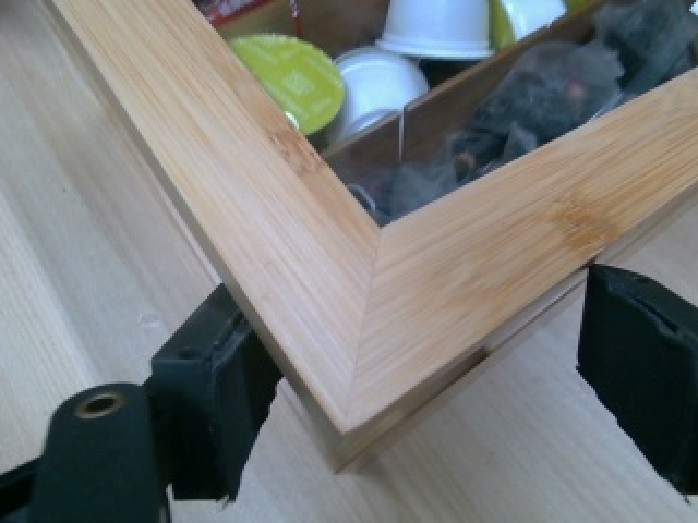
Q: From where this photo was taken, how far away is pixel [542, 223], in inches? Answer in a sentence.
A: The z-distance from the camera to pixel [542, 223] is 3.4 in.
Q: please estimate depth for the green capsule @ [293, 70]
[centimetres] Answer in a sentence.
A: The green capsule @ [293, 70] sits 17.1 cm from the camera.
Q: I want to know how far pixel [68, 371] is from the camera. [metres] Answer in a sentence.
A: From where the picture was taken, pixel [68, 371] is about 0.204 m away.
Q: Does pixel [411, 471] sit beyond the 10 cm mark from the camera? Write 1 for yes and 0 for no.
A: 1
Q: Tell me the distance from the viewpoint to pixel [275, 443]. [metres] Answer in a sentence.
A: The camera sees pixel [275, 443] at a depth of 0.186 m.
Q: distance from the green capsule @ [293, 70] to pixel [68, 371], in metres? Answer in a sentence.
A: distance from the green capsule @ [293, 70] to pixel [68, 371] is roughly 0.152 m
